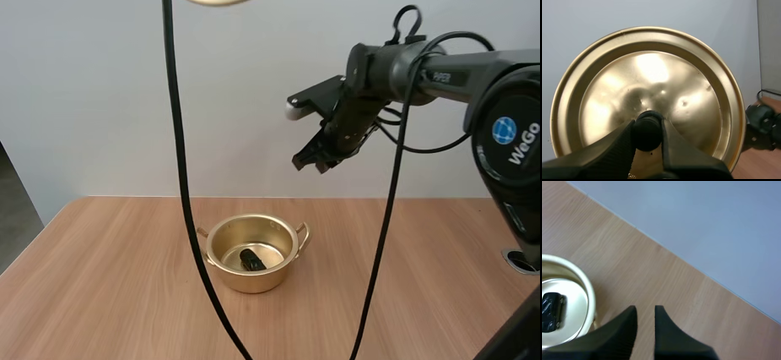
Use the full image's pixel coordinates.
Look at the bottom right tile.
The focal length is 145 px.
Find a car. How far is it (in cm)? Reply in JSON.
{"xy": [550, 311], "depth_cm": 24.1}
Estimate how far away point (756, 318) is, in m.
0.348
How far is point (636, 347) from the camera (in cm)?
27.6
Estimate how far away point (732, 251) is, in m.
0.246
